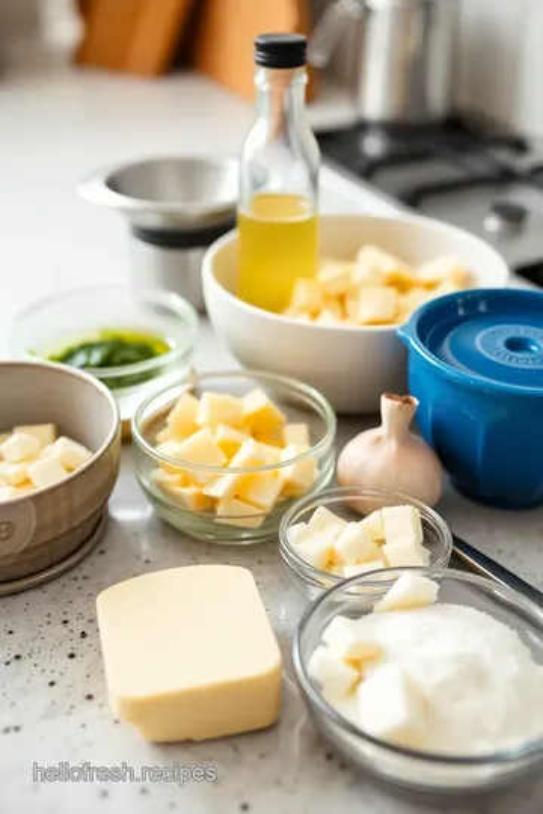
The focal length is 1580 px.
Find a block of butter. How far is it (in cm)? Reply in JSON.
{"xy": [189, 653], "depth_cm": 74.9}
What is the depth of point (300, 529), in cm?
82.4
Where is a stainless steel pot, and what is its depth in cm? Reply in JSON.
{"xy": [169, 216], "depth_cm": 103.9}
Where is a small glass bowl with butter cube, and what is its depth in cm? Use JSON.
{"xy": [233, 452], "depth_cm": 86.9}
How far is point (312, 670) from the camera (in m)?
0.730
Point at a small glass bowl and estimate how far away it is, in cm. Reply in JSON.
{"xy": [237, 386], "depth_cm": 94.9}
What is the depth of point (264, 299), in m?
0.992
